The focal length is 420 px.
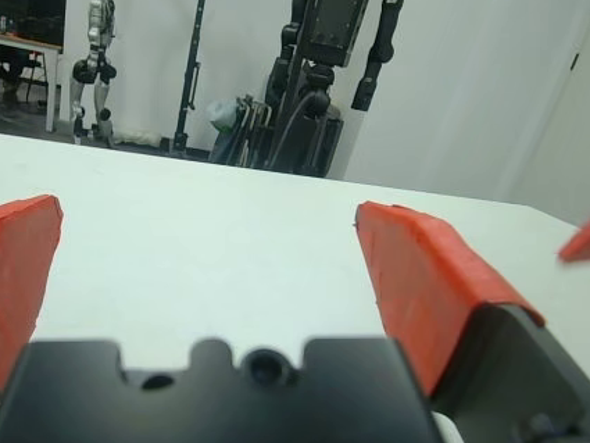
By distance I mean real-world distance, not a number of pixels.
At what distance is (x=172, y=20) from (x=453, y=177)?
2.179 meters

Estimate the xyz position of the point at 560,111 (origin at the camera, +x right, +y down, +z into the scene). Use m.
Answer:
(1.657, -0.689, 3.073)

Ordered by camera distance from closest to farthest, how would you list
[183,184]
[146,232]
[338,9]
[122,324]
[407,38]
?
1. [122,324]
2. [146,232]
3. [183,184]
4. [338,9]
5. [407,38]

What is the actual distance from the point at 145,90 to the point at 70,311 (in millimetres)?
2880

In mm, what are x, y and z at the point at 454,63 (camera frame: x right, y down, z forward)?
(971, -981, 2922)

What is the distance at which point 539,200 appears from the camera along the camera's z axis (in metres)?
3.106

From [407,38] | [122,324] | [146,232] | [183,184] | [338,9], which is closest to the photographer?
[122,324]

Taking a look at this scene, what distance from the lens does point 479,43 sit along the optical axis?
2.911 metres

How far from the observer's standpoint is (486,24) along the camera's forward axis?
287.9 cm

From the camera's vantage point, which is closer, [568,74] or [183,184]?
[183,184]

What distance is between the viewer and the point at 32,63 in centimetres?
289.5

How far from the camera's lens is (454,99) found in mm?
3005

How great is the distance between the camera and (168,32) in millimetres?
2709

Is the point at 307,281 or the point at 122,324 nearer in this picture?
the point at 122,324

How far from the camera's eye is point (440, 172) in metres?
3.185

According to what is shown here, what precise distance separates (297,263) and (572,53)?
3.353m

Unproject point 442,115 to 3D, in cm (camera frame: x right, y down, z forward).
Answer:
(93.8, -68.3, 303.1)

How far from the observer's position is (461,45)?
2888mm

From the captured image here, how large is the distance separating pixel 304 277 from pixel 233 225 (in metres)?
0.110

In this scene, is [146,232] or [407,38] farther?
[407,38]

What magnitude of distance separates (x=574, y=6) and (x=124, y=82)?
9.361ft

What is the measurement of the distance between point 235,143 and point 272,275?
7.320 feet

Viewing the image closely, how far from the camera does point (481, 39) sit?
2.905m
